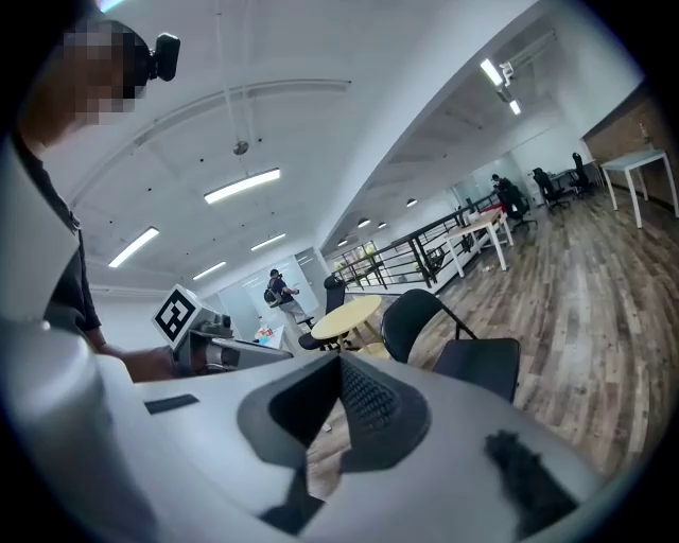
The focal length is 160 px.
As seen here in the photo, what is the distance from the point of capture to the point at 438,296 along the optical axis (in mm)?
2162

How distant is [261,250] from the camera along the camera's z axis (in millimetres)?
5598

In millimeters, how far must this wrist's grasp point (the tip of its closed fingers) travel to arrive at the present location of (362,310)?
1019

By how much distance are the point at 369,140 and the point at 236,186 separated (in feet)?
6.85

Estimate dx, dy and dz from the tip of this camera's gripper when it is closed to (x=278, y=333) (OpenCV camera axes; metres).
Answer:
(-0.595, 0.519, 1.270)

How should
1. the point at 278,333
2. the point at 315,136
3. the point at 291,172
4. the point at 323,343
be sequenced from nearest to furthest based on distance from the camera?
the point at 278,333, the point at 323,343, the point at 315,136, the point at 291,172

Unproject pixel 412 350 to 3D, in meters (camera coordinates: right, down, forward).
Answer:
(0.678, 0.773, 1.414)

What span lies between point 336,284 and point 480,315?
5.339 ft

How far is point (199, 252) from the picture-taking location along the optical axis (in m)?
4.48

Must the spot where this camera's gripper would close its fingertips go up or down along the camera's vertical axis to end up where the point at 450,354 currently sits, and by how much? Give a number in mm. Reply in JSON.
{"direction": "down", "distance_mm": 372}

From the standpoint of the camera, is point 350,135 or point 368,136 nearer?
point 368,136

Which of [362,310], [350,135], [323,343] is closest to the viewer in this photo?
[362,310]

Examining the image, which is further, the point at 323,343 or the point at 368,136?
the point at 368,136

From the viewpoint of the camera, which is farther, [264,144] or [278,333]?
[264,144]

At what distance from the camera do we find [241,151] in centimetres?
143.6

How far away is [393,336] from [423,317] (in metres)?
0.22

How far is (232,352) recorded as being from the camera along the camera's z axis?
0.511ft

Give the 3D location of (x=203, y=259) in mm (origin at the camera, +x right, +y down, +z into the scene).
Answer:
(-5099, -468, 4730)

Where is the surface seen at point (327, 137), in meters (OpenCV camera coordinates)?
(-0.314, -2.660, 2.599)

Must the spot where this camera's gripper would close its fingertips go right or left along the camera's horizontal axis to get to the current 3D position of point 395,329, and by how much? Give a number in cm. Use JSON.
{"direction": "right", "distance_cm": 22.6}

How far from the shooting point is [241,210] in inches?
150.86

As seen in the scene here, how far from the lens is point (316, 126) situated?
7.434ft

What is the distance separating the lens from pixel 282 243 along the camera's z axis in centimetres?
581.5

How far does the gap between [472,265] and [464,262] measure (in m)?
0.18

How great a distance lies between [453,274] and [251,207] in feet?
16.54

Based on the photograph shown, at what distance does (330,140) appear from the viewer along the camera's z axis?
2.60m

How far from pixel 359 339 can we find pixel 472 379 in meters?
0.73
